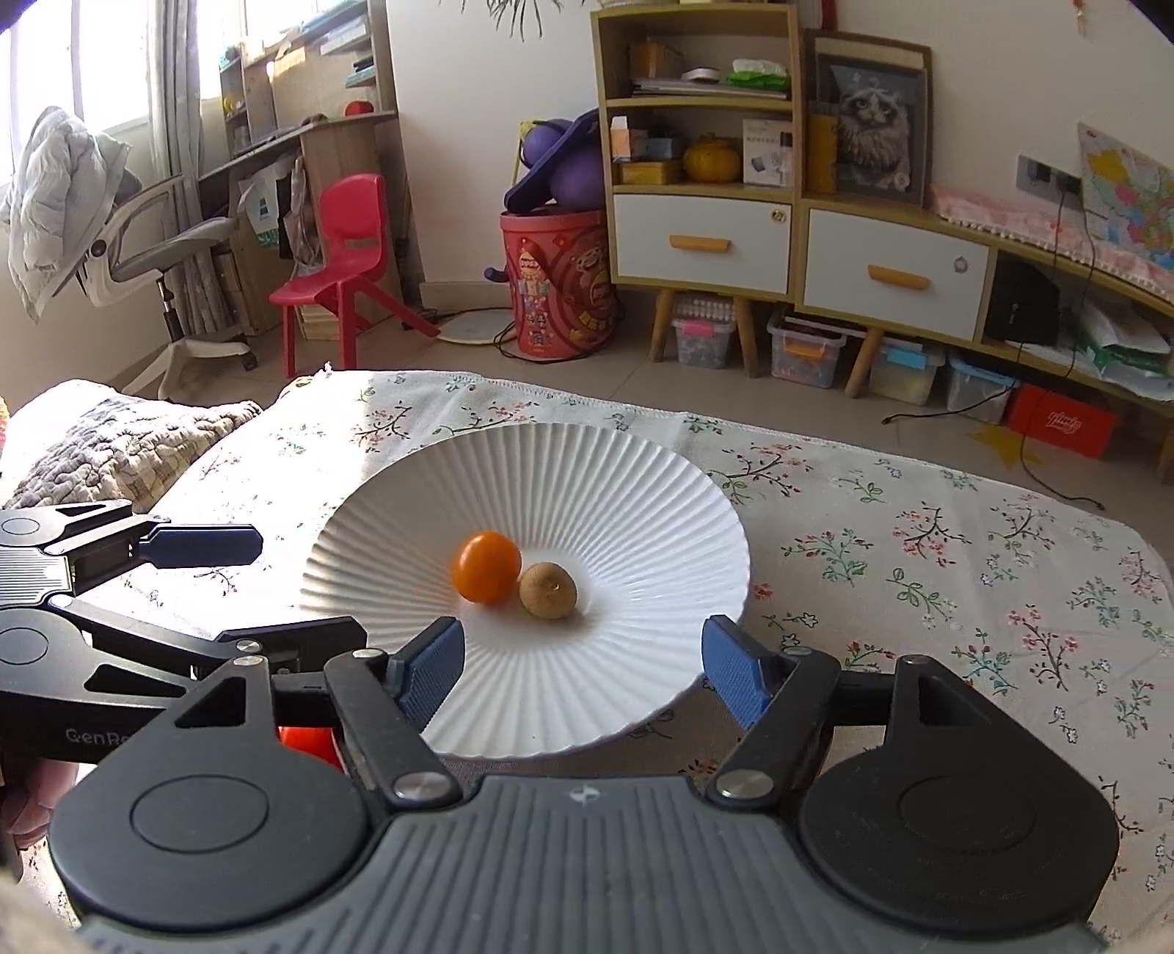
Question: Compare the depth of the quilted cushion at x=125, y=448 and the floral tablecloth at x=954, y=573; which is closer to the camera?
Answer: the floral tablecloth

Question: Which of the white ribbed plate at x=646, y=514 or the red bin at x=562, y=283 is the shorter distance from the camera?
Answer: the white ribbed plate

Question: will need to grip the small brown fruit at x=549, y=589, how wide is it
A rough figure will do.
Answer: about 0.03 meters

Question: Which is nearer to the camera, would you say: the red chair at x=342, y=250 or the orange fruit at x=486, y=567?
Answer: the orange fruit

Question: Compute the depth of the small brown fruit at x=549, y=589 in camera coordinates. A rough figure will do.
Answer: about 0.24 meters

